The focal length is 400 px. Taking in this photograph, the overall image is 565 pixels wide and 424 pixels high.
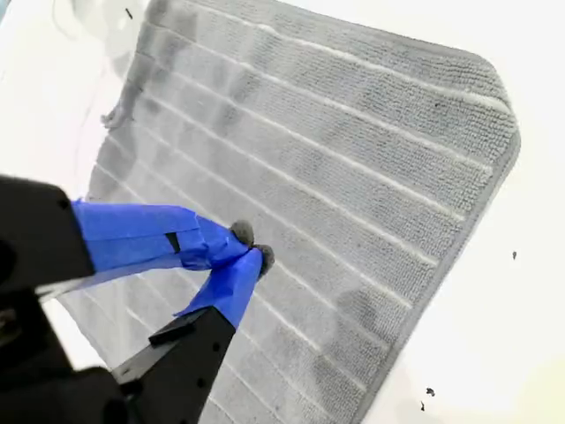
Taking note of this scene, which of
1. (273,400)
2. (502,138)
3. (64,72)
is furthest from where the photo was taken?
(64,72)

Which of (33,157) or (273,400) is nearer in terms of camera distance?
(273,400)

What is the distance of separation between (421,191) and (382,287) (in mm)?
51

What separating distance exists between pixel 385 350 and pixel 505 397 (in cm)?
5.4

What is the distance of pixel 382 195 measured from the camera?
20.2 cm

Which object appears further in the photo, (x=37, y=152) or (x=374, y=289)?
(x=37, y=152)

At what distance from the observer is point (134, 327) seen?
1.000 ft

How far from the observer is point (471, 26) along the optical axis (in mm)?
180

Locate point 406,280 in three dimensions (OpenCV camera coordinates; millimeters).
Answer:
(59, 34, 195)

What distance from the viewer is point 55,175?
1.272 feet

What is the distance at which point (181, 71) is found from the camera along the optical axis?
290 mm

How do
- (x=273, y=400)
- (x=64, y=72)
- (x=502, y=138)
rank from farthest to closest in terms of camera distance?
1. (x=64, y=72)
2. (x=273, y=400)
3. (x=502, y=138)

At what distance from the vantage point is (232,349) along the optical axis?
0.820 feet

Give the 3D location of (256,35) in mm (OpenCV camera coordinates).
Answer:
(-18, -110, 252)

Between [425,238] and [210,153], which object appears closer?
[425,238]

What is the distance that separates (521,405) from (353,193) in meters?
0.119

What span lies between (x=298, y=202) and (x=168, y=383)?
158 mm

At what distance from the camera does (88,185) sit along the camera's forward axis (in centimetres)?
35.1

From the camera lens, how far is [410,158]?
0.195 metres

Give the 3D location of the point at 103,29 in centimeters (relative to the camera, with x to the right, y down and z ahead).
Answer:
(-16.0, -15.9, 35.2)

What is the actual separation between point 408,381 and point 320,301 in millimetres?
57

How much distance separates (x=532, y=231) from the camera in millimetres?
167

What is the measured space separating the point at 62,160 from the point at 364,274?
1.043ft
